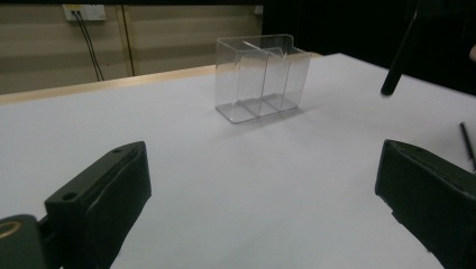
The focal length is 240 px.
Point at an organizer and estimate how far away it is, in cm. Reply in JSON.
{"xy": [262, 64], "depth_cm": 30.1}
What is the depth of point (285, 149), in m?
0.295
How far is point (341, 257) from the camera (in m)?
0.187
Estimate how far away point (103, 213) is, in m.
0.064
